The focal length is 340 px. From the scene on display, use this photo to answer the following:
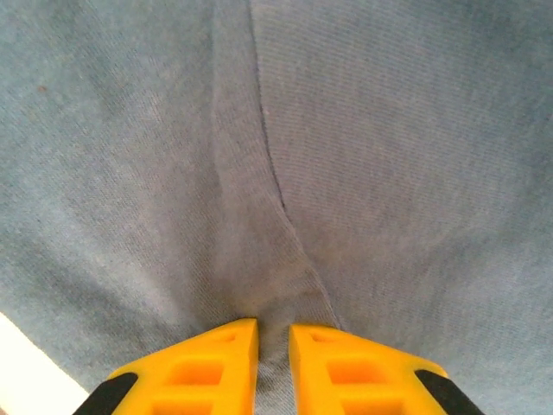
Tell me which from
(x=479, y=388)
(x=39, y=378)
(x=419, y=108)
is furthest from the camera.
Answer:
(x=39, y=378)

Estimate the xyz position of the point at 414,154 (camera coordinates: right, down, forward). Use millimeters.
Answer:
(30, -12, 72)

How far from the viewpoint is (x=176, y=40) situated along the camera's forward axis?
2.65 inches

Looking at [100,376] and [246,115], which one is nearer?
[246,115]

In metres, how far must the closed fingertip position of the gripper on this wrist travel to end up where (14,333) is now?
0.08

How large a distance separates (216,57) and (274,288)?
53 mm

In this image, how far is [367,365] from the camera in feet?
0.23

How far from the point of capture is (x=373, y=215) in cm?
7.5

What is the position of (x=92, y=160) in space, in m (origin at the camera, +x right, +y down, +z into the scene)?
(-0.041, -0.011, 0.076)

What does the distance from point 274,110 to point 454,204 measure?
44 millimetres

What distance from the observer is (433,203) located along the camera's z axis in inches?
2.93

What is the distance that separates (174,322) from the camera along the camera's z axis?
8.7 centimetres

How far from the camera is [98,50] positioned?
70 millimetres

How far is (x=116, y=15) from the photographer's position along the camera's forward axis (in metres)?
0.07

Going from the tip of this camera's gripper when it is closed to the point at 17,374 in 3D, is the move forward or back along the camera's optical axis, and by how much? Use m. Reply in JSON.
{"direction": "forward", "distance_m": 0.020}

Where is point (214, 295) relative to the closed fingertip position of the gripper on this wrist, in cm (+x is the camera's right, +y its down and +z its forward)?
(-1.5, -1.4, -0.9)

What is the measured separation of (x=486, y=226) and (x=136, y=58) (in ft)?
0.28

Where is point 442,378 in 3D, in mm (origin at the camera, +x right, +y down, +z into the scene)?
(31, 31, 61)

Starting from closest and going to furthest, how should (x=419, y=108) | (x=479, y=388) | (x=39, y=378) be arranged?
(x=419, y=108) → (x=479, y=388) → (x=39, y=378)

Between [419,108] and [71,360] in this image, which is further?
[71,360]

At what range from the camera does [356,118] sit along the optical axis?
0.07m

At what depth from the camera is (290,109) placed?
70 mm

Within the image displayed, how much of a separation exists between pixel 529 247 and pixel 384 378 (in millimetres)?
45

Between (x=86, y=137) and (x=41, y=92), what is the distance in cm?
1.3

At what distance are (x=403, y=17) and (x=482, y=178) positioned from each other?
0.121 ft

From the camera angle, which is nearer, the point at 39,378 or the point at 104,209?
the point at 104,209

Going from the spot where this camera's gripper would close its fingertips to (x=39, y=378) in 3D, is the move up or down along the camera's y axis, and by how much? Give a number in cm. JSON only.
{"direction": "down", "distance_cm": 2.2}
